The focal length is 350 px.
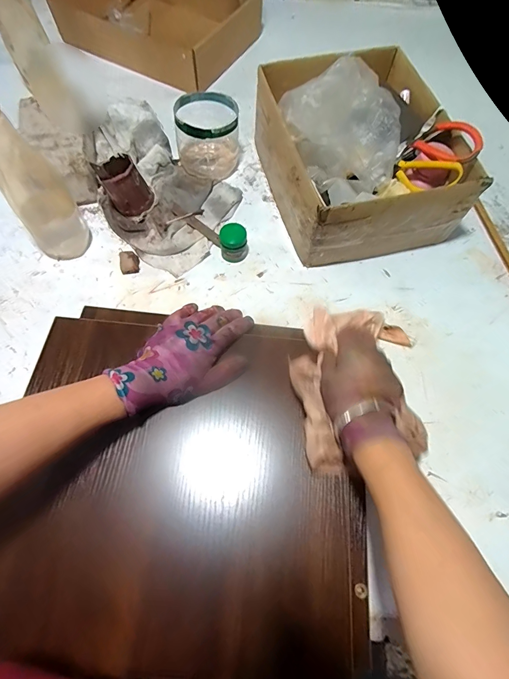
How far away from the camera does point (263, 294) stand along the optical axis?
1.712 ft

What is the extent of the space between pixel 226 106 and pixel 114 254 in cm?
31.4

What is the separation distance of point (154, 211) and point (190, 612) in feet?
1.767

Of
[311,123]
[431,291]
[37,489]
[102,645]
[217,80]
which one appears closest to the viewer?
[102,645]

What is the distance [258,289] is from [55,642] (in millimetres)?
445

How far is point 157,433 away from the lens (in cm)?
39.6

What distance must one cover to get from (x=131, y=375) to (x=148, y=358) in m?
0.036

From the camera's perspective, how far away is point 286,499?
0.371 meters

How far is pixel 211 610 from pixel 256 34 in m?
1.037

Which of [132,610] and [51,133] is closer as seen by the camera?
[132,610]

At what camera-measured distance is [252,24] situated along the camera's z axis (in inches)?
29.34

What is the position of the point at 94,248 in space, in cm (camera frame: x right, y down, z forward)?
(-25.3, -14.4, 55.2)

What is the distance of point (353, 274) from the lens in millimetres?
538

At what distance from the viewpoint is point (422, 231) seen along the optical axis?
52.4 centimetres

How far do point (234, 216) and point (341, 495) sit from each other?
0.443 m

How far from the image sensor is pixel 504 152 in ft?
2.224

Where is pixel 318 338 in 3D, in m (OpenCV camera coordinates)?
(0.078, -0.001, 0.421)

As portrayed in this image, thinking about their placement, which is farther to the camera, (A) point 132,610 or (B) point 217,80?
(B) point 217,80

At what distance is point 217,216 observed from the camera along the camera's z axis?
22.49 inches

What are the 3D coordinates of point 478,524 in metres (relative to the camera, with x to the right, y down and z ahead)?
(0.254, 0.210, 0.396)

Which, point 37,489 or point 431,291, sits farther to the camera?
point 431,291

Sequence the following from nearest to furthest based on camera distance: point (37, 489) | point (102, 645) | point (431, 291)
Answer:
point (102, 645), point (37, 489), point (431, 291)

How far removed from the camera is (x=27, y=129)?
571mm
